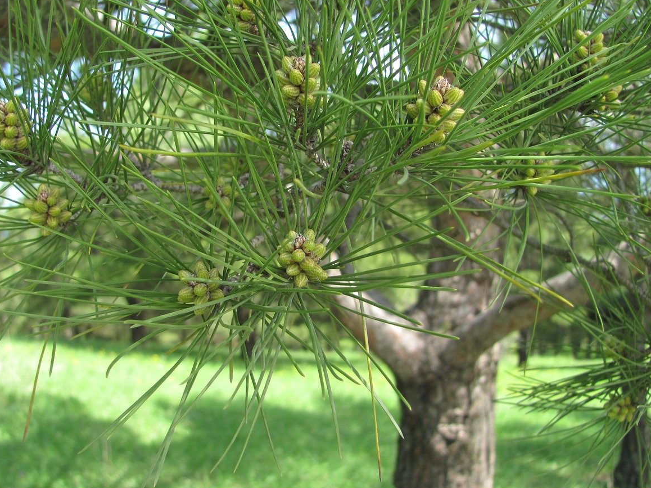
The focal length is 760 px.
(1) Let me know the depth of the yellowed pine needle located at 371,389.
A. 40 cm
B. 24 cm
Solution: A. 40 cm
